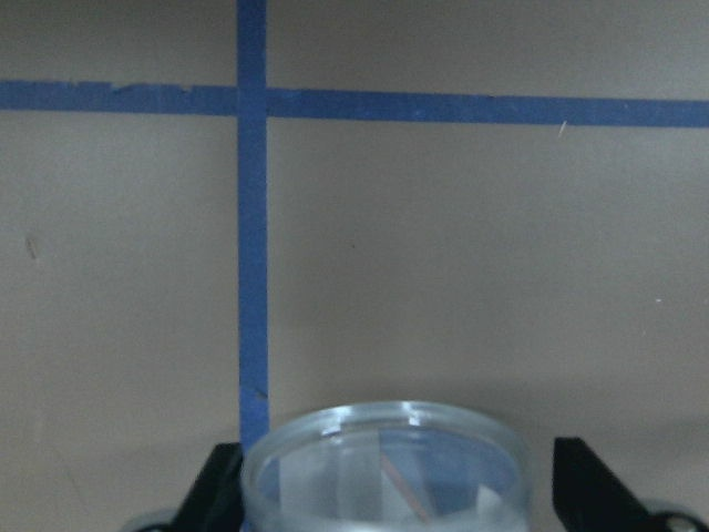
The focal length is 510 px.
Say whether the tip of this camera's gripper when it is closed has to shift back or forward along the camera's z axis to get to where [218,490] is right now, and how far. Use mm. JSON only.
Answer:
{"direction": "back", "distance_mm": 39}

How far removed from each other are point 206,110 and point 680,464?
21.8 centimetres

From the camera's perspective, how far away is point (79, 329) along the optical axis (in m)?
0.175

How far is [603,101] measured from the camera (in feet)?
0.610

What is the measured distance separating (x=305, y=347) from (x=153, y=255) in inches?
2.39

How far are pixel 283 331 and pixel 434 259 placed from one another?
5.9cm

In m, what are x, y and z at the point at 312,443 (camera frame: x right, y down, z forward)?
(-0.015, 0.062, 0.182)

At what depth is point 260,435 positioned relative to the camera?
0.181 meters

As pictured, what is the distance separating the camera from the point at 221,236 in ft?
0.581

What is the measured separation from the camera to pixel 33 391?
0.174 meters

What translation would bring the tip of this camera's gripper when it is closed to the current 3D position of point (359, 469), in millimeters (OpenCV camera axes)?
(-11, 13, 20)

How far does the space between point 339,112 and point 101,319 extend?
108mm

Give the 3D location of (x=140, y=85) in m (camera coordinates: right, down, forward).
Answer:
(-0.072, -0.061, 0.173)

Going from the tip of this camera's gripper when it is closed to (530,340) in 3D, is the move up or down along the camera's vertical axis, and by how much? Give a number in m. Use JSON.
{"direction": "up", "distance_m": 0.031}

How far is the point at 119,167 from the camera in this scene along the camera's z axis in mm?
173

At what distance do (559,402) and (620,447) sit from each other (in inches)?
1.18

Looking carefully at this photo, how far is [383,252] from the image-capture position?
0.596 ft

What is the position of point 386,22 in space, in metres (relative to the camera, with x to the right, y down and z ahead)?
(0.010, -0.085, 0.178)

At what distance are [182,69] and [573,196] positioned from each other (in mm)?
144

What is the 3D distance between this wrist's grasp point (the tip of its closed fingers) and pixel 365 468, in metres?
0.026

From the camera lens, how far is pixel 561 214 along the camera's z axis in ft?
0.612

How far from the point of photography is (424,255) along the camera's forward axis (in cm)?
18.3
